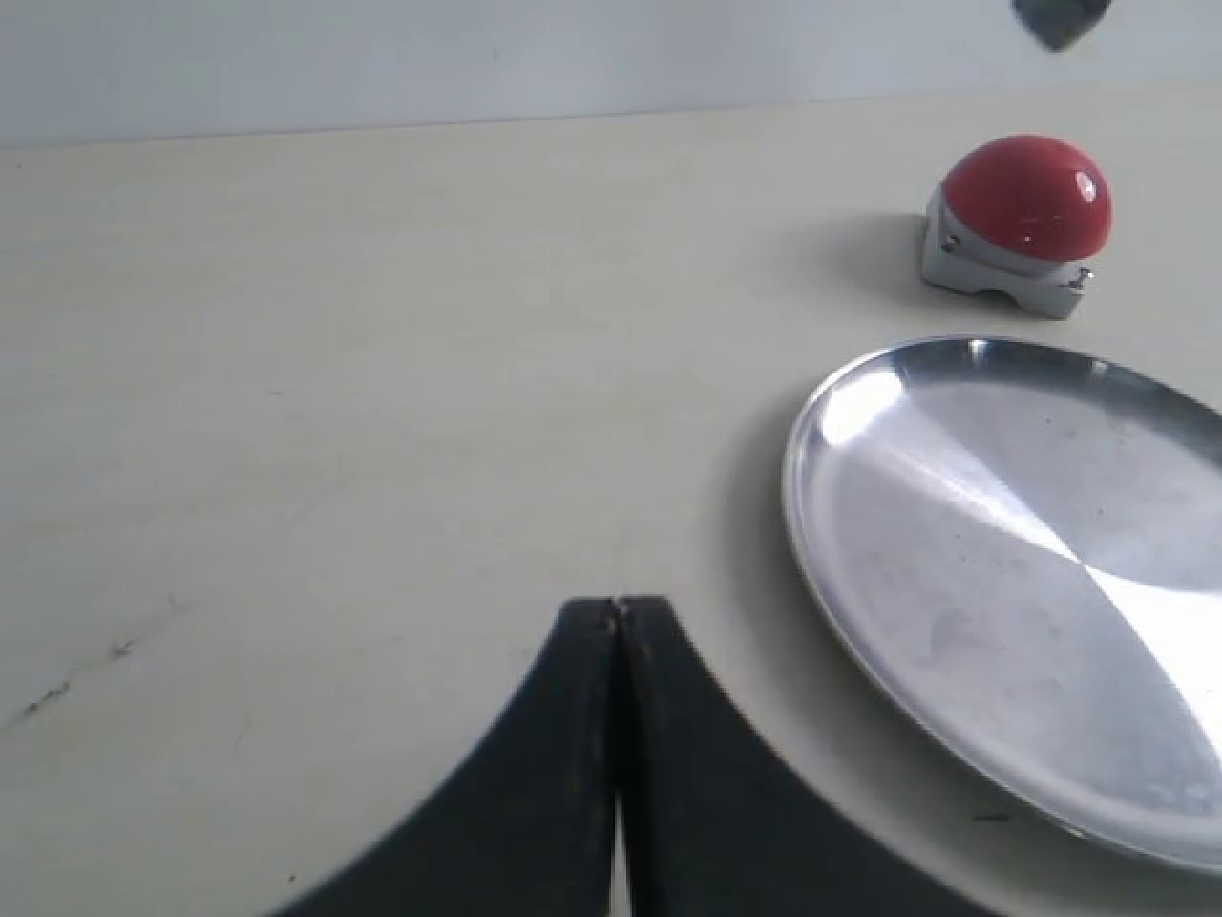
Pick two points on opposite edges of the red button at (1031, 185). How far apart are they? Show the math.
Actual span ≈ 6.7 cm
Edge pixels: (1015, 250), (1043, 137)
Apparent span = √((1043 - 1015)² + (250 - 137)²) = 116 px
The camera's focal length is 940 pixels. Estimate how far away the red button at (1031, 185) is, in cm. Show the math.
Distance from the camera = focal length · actual span / apparent span = 940 · 6.7 / 116 = 54.3 cm
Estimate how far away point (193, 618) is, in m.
0.326
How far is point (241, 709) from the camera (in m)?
0.305
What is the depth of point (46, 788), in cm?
28.0
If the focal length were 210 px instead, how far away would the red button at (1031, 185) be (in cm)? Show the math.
Distance from the camera = focal length · actual span / apparent span = 210 · 6.7 / 116 = 12.1 cm
